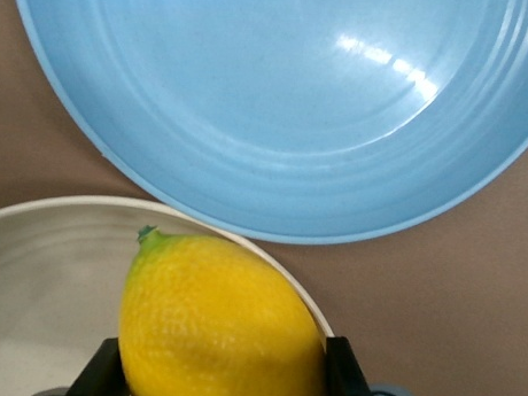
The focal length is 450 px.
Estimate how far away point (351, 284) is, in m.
0.191
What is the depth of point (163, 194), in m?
0.151
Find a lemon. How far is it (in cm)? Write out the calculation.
Position in the image: (222, 343)
Edge pixels: (119, 345), (321, 345)
Span in pixels = 321 - 119 = 202 px
Actual span ~ 6.6 cm
Distance = focal length * actual span / span in pixels = 450 * 6.6 / 202 = 14.7 cm
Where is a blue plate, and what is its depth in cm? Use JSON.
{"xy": [303, 78], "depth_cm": 17.0}
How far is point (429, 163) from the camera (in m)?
0.170
